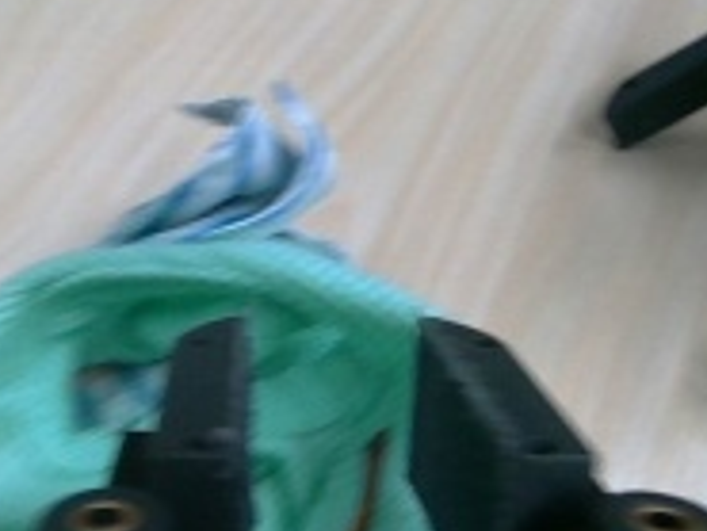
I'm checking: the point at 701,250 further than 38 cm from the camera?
No.
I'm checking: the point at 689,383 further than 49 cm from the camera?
No.
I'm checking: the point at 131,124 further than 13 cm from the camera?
Yes.
